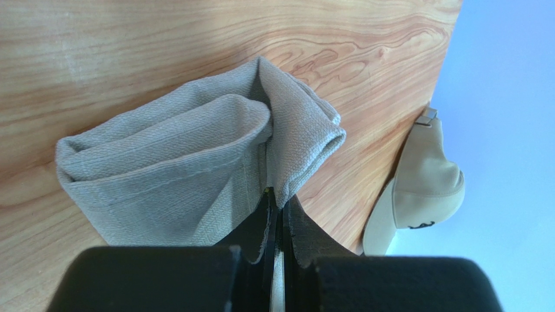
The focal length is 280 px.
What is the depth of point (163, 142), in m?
0.12
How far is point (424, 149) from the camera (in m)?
0.43
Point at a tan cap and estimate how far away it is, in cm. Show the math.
Pixel: (422, 194)
Opposite edges: (392, 178), (457, 209)
Span in pixels = sqrt((457 - 392)^2 + (209 - 178)^2) = 72 px
True span: about 11.1 cm
Distance = focal length * true span / span in pixels = 280 * 11.1 / 72 = 43.2 cm
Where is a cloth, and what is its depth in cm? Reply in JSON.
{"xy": [166, 172], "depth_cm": 11.7}
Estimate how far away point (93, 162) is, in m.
0.10
